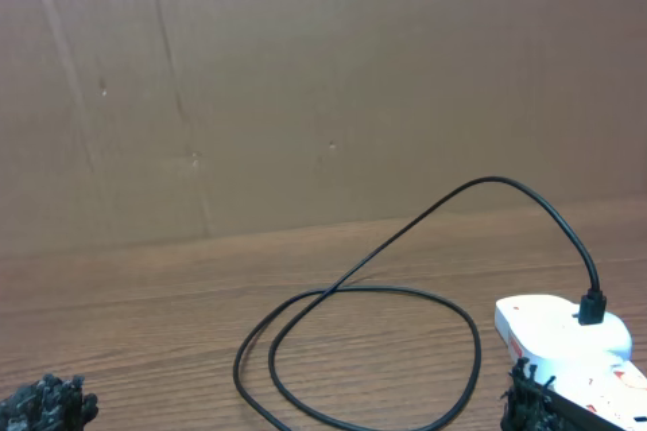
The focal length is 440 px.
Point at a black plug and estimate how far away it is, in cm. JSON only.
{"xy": [592, 305], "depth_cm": 28.0}
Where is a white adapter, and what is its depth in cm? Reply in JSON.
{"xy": [577, 352], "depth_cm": 27.4}
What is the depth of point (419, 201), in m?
0.611
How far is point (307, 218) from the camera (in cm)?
63.2
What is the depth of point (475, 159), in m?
0.582
